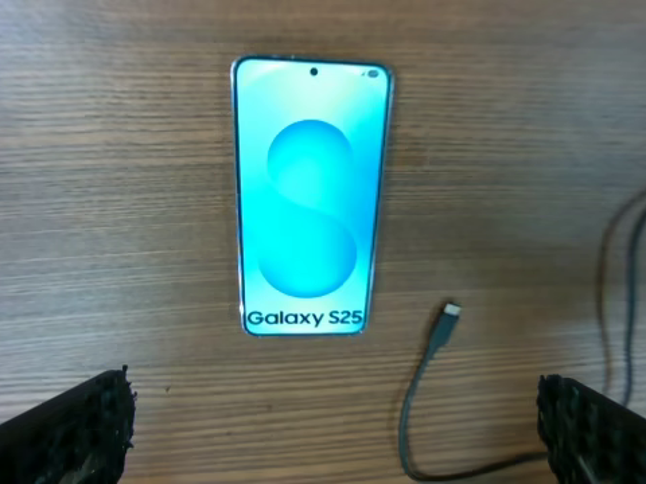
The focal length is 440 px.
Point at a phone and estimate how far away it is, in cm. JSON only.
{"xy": [311, 105], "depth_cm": 19.5}
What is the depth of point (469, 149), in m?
0.22
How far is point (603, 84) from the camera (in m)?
0.22
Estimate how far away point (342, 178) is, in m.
0.21
